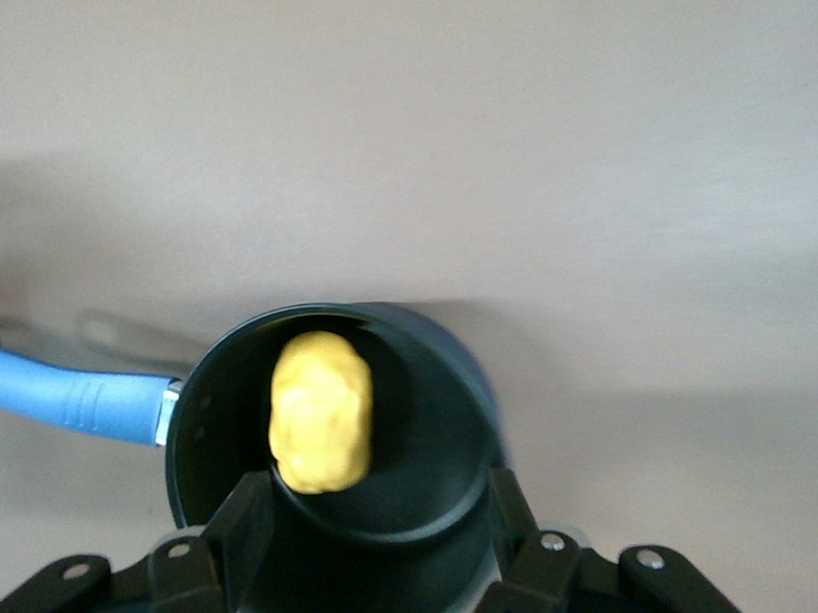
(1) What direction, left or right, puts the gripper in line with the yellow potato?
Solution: left
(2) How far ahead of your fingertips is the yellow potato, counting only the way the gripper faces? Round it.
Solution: 4 inches
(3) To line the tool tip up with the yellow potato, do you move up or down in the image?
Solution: up
